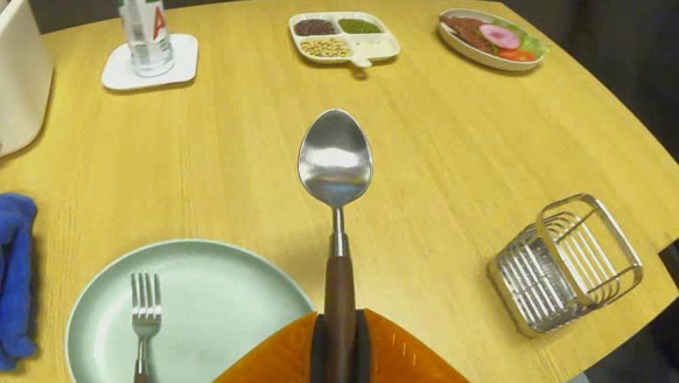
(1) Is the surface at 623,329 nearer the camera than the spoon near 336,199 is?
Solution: no
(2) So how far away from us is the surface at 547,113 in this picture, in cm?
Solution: 51.5 centimeters
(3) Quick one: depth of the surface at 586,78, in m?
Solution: 0.635 meters
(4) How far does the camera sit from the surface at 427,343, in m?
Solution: 0.271 meters
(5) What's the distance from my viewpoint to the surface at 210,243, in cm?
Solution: 28.0 centimeters
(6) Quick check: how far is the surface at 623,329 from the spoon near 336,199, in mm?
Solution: 342 millimeters
